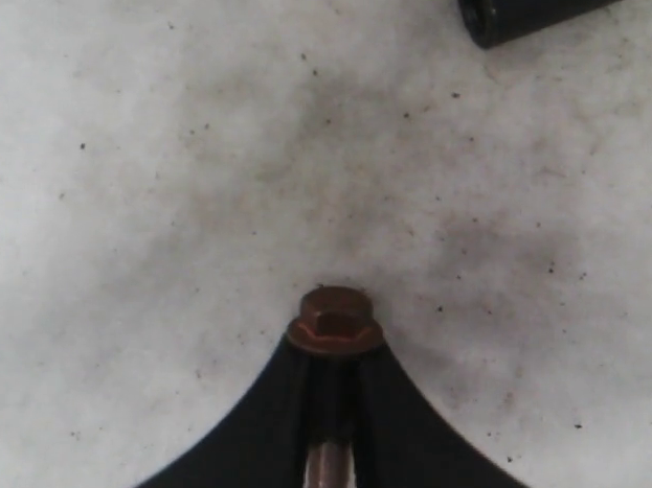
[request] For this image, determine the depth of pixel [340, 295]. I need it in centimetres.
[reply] 11.5
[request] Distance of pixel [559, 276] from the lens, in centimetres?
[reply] 11.8
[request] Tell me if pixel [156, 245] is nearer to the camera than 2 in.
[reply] No.
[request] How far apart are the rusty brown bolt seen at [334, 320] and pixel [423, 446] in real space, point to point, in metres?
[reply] 0.039
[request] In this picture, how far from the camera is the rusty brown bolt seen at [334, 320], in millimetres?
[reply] 108
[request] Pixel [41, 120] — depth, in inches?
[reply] 4.2
